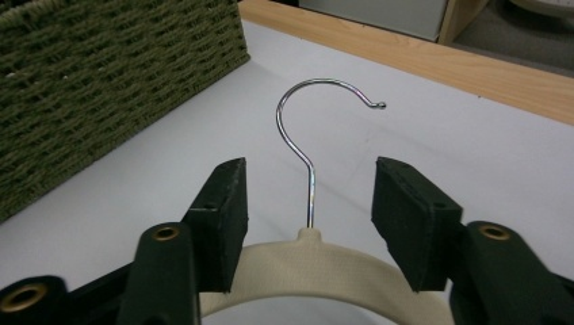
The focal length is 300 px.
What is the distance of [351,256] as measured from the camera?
8.9 centimetres

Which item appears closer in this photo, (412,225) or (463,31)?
(412,225)

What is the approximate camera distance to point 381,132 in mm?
236

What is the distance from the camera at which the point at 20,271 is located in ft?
0.654

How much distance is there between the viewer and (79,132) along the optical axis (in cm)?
23.7

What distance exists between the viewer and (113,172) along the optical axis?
248mm

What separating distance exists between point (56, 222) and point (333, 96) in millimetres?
248

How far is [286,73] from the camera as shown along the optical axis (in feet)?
1.005

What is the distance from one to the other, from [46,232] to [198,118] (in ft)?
0.483

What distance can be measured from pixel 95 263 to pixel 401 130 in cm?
24.1

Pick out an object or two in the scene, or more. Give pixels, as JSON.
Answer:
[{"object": "wire hook", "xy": [312, 187]}]

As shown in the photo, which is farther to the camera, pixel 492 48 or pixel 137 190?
pixel 492 48

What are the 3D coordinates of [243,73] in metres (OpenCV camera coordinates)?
(-0.047, -0.095, 0.318)

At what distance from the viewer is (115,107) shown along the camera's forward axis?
0.249 meters

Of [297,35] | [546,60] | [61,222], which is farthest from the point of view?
[546,60]

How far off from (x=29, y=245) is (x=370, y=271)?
9.73 inches

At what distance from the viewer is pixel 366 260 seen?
0.088 meters

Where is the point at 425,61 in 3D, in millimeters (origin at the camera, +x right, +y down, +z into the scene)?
(153, -110, 321)
